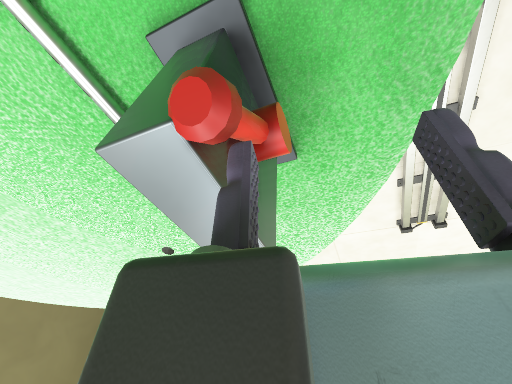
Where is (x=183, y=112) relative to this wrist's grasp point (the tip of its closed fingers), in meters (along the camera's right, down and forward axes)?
(-0.030, -0.014, -0.018)

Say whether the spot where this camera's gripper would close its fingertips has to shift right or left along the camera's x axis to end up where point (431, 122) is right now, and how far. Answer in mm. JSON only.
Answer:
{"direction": "right", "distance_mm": 69}

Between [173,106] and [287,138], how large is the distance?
114 mm

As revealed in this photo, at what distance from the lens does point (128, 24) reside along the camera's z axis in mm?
213

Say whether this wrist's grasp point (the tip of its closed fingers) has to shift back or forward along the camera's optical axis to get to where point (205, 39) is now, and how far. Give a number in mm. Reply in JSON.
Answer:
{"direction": "forward", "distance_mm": 79}

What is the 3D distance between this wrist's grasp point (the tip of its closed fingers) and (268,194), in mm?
103

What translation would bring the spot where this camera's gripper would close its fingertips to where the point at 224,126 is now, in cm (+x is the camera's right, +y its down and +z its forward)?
(-1.4, -0.8, -1.7)

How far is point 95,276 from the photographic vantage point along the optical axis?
67.6 cm

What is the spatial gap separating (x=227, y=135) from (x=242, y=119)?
22mm

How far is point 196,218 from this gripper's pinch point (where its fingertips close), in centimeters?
6.8

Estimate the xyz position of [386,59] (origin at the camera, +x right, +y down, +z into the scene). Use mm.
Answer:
(120, -122, 220)

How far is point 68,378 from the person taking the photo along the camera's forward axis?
2.617 m

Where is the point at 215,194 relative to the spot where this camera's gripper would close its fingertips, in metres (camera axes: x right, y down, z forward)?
(-0.024, 0.021, 0.021)

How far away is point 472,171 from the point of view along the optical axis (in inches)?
3.03

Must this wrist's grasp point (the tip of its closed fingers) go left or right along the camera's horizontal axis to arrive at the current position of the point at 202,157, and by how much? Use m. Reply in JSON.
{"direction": "left", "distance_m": 0.027}

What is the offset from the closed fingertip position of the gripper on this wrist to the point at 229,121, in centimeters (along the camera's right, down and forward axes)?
(-1.2, -1.1, -1.5)

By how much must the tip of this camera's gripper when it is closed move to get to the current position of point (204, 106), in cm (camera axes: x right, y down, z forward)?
(-2.1, -1.5, -2.1)

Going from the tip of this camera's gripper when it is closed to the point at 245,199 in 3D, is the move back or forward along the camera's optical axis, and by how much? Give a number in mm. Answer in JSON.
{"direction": "back", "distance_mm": 27}

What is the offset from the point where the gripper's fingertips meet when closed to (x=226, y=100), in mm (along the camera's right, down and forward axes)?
(-12, -18, -19)
